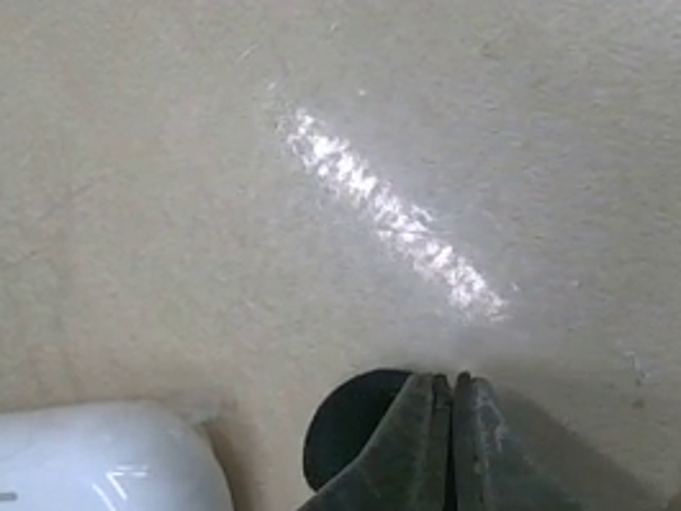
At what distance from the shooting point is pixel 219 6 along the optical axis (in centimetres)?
17.4

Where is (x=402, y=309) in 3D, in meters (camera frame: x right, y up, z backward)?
(0.010, -0.009, -0.160)

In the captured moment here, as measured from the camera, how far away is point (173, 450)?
16.3 cm

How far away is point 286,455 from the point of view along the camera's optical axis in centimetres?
17.1

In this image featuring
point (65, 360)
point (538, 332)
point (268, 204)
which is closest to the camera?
point (538, 332)

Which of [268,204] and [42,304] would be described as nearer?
[268,204]

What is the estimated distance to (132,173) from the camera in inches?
7.21

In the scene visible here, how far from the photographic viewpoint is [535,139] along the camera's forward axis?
0.150 meters

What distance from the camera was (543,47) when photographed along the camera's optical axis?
0.488 feet

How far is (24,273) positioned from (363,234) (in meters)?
0.070

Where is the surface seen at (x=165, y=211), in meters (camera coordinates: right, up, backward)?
(-0.030, 0.008, -0.180)

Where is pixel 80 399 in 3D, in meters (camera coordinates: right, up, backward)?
(-0.047, -0.026, -0.190)

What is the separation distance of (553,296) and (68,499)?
0.268 ft

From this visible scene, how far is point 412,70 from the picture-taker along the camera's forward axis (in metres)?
0.158

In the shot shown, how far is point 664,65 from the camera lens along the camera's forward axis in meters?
0.141

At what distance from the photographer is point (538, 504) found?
0.301 ft

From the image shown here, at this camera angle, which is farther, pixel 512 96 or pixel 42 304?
pixel 42 304

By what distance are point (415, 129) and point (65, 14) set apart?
72 mm

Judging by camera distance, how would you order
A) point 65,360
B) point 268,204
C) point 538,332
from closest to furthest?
point 538,332
point 268,204
point 65,360

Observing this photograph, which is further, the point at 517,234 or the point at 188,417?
the point at 188,417

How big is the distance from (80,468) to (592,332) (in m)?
0.082

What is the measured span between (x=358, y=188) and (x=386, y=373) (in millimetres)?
30

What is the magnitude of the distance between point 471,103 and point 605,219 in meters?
0.027
